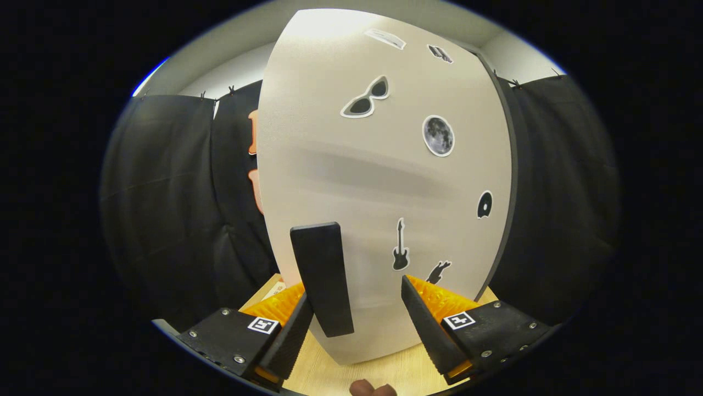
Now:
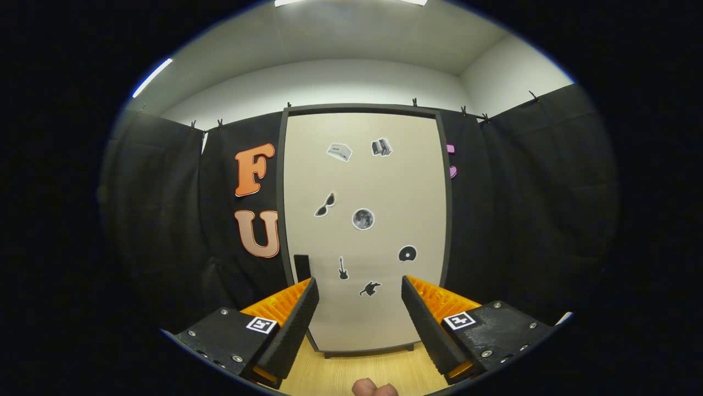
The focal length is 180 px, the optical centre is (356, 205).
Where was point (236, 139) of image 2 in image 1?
[250, 100]
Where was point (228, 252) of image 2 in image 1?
[243, 218]
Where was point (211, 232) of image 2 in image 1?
[224, 199]
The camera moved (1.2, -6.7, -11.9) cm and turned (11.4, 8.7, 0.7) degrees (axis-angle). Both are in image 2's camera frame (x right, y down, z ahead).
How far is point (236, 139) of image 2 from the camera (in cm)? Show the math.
Match in image 1: (250, 100)
Lens distortion: too large to triangulate
Depth by eye ≈ 87.4 cm
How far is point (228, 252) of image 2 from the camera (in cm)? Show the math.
Match in image 1: (243, 218)
Lens distortion: too large to triangulate
Depth by eye ≈ 81.2 cm
